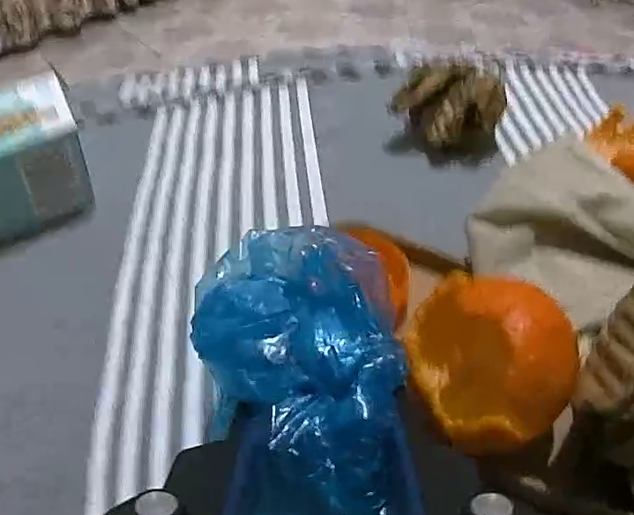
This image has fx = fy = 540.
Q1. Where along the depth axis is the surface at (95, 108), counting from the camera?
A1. 30.6 centimetres

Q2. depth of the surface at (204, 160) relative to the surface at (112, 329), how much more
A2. 7.6 centimetres

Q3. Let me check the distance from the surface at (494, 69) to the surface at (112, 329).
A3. 26.2 centimetres

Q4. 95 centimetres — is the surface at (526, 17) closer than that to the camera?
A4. No

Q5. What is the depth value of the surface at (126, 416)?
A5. 16.0 centimetres

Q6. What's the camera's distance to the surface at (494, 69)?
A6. 30.9 centimetres

